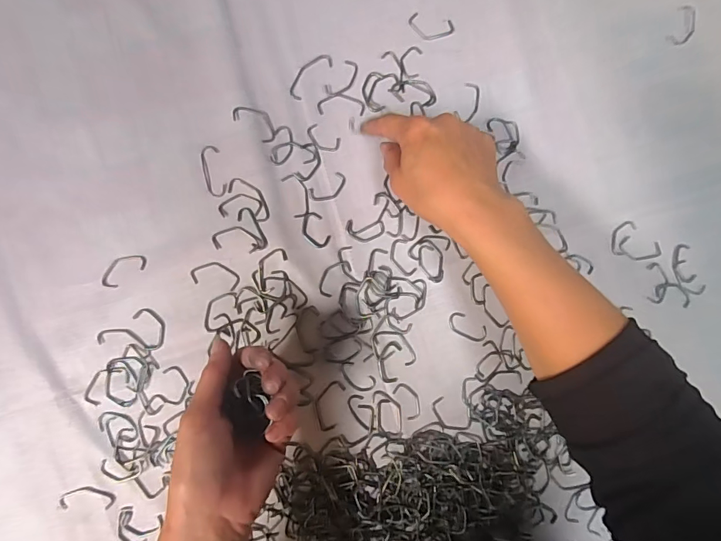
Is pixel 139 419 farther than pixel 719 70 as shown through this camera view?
No

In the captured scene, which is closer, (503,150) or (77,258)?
(77,258)

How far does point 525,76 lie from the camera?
382mm

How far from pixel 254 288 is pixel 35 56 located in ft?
0.835

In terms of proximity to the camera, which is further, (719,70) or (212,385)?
(719,70)

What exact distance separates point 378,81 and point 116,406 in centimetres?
35.6

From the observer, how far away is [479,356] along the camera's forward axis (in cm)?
37.4

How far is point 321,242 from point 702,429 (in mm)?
280

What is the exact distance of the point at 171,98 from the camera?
35.5cm

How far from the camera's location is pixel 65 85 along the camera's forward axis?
34.0 cm

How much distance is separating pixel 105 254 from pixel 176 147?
4.19 inches

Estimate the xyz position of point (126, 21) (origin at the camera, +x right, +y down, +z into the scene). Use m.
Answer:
(-0.194, -0.207, 0.349)

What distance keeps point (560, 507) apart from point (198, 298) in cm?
36.6

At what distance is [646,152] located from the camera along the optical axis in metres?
0.392

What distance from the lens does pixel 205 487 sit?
0.246 meters

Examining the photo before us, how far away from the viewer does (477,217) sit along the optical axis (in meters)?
0.268

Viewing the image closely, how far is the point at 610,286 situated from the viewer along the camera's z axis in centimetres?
38.7

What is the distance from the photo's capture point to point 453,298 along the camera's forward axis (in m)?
0.374

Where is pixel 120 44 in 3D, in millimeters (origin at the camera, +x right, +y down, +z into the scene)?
(-199, -187, 348)

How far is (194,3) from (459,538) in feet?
1.682

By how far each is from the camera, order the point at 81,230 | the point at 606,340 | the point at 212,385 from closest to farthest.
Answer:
the point at 606,340 < the point at 212,385 < the point at 81,230

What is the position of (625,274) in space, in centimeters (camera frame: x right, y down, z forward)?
(24.4, 0.4, 38.8)

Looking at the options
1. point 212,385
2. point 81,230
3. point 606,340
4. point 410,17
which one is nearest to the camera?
point 606,340
